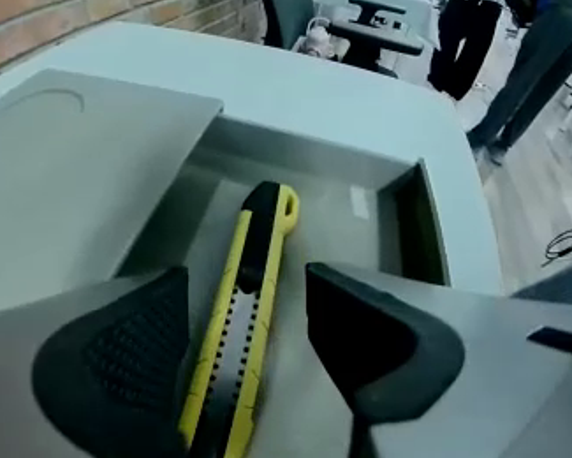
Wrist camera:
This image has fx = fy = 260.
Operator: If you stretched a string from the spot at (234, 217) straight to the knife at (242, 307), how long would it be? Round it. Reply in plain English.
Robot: Taking depth into account, the spot at (234, 217) and the knife at (242, 307) are 6 cm apart.
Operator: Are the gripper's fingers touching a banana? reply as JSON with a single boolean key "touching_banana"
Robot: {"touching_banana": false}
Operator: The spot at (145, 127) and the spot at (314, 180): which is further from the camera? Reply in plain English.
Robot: Of the spot at (145, 127) and the spot at (314, 180), the one sitting further away is the spot at (314, 180).
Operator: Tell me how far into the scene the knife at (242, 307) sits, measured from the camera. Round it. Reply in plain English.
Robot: Relative to the camera, the knife at (242, 307) sits at a depth of 13 cm.
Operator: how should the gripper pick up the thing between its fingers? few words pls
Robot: Grip across the handle's narrow width
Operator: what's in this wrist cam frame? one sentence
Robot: A gripper with two dark fingertips is over an open grey container holding a yellow and black utility knife, on a white table with people's legs and a chair in the background.
